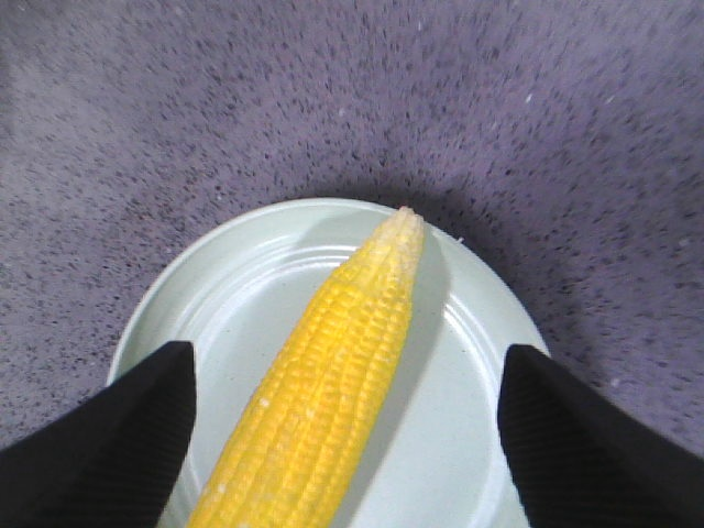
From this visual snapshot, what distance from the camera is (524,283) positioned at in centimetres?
22.9

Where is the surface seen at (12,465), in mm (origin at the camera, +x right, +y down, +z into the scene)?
(-43, 28, 70)

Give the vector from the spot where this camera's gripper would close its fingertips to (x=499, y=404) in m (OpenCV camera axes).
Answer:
(0.033, 0.005, 0.002)

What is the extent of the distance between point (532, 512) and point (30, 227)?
29.7 cm

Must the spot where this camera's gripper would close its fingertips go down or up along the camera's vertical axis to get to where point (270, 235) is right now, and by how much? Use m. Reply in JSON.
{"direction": "up", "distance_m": 0.035}

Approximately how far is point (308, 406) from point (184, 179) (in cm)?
14.5

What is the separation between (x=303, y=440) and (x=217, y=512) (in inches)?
1.53

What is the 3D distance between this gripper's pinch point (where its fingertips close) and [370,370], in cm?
7.7

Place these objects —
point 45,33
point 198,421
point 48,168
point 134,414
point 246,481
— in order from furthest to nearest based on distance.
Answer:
point 45,33 > point 48,168 > point 198,421 > point 246,481 > point 134,414

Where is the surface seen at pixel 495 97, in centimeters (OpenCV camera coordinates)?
(6.3, -6.7, 24.3)

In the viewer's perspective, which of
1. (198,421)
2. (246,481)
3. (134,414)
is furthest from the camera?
(198,421)

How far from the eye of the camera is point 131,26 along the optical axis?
1.023 ft

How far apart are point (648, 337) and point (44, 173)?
31.3cm

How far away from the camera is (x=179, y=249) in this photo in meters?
0.27

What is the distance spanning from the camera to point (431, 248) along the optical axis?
217 mm

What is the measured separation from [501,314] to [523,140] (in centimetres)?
7.9

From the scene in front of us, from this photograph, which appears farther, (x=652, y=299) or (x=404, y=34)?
(x=404, y=34)

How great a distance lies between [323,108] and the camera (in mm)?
264

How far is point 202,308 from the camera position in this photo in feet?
0.82

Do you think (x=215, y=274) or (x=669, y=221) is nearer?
(x=669, y=221)

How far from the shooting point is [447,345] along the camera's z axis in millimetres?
223

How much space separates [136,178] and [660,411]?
0.26m

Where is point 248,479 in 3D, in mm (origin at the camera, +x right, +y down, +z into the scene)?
(-36, 81, 190)

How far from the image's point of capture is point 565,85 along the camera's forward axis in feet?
0.77

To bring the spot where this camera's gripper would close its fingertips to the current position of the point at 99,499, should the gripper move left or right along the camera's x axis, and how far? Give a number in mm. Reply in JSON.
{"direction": "left", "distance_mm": 35}

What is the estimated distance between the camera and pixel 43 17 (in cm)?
33.4

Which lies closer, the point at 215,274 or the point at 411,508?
the point at 411,508
